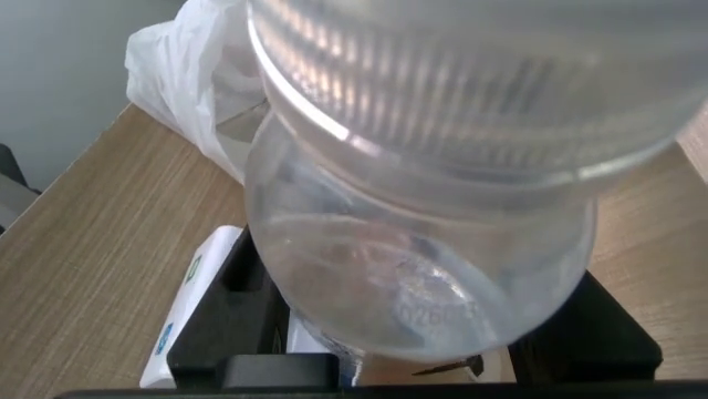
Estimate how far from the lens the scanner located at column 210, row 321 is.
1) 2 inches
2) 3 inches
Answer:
2)
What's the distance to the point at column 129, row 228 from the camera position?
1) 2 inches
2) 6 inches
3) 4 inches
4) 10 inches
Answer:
4)
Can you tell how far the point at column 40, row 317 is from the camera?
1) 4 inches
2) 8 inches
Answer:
2)
